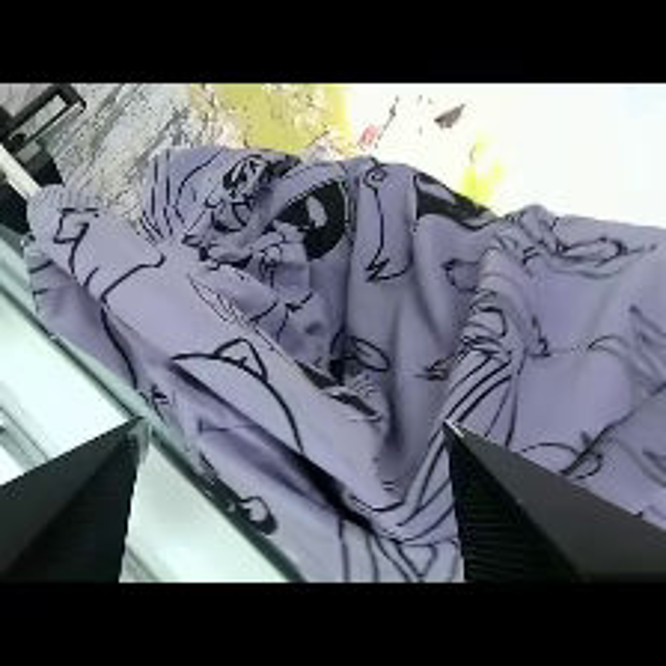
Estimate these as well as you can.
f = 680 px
What distance is there between pixel (405, 269) and pixel (441, 212) in centimeters? Reply in plain English.
They're about 4.8cm apart.

What distance is there between pixel (191, 209) and pixel (176, 521) in centimeters? Reply in plain English.
They're about 26.4cm apart.

What distance is there between pixel (557, 138) and pixel (340, 260) in centimeters? Reply in plain English.
They're about 18.8cm apart.

